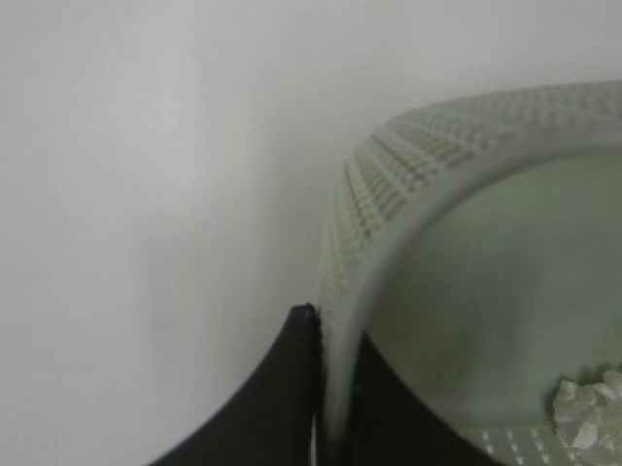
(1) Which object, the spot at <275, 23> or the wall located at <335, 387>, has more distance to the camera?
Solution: the spot at <275, 23>
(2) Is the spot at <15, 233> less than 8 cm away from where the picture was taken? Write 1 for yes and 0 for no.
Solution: 0
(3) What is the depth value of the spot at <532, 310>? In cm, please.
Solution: 17.8 cm
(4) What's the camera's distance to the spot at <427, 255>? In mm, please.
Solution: 162 mm
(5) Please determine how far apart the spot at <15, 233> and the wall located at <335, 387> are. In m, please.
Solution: 0.158 m
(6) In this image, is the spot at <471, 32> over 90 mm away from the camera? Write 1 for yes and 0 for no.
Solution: 1
